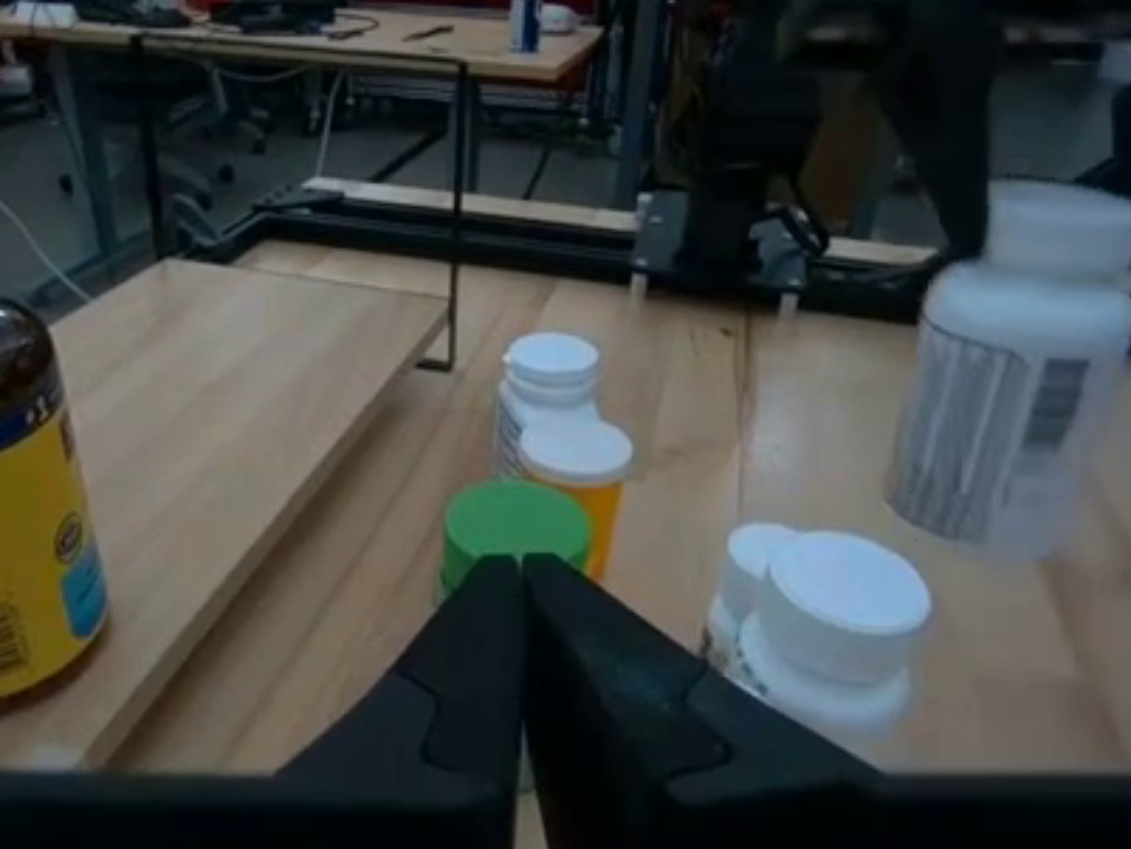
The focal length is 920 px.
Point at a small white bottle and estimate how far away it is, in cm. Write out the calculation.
Position in the image: (1028, 322)
Opposite edges: (956, 539), (1074, 186)
Size in the image = √((1074 − 956)² + (539 − 186)²) = 372 px
Physical size ≈ 12.8 cm
Depth = focal length × physical size / size in the image = 920 × 12.8 / 372 = 31.7 cm
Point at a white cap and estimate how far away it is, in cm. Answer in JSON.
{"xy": [841, 596], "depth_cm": 25.0}
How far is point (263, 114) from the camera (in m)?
3.687
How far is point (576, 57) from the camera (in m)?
1.848
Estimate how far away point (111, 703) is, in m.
0.276
